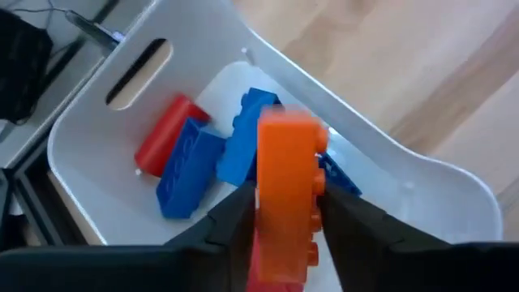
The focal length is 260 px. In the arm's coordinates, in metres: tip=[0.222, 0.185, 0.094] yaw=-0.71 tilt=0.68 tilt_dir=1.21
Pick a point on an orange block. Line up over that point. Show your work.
Orange block: pixel (285, 195)
Spot straight below the gripper: (286, 194)
Error right in the image ~ 0.003 m
Error up in the image ~ -0.002 m
Image right, in the arm's axes = (cos(yaw), sin(yaw)) = (cos(-0.71), sin(-0.71)) = (0.758, -0.652)
Image up, in the arm's axes = (-sin(yaw), cos(yaw)) = (0.652, 0.758)
Move = error right * image right + error up * image up = 0.003 * (0.758, -0.652) + (-0.002) * (0.652, 0.758) = (0.001, -0.003) m
Goal = tip + move = (0.222, 0.185) + (0.001, -0.003) = (0.223, 0.182) m
Distance to move = sqrt(0.001**2 + (-0.003)**2) = 0.003 m
Lined up already (within 0.02 m)? 0.003 < 0.02, so yes
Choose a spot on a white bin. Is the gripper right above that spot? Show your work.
White bin: pixel (381, 158)
Spot straight below the gripper: (286, 194)
Error right in the image ~ 0.051 m
Error up in the image ~ 0.030 m
Image right, in the arm's axes = (cos(yaw), sin(yaw)) = (cos(-0.71), sin(-0.71)) = (0.758, -0.652)
Image up, in the arm's axes = (-sin(yaw), cos(yaw)) = (0.652, 0.758)
Move = error right * image right + error up * image up = 0.051 * (0.758, -0.652) + 0.030 * (0.652, 0.758) = (0.058, -0.011) m
Goal = tip + move = (0.222, 0.185) + (0.058, -0.011) = (0.280, 0.174) m
Distance to move = sqrt(0.058**2 + (-0.011)**2) = 0.059 m
Lined up (within 0.02 m)? 0.059 >= 0.02, so no
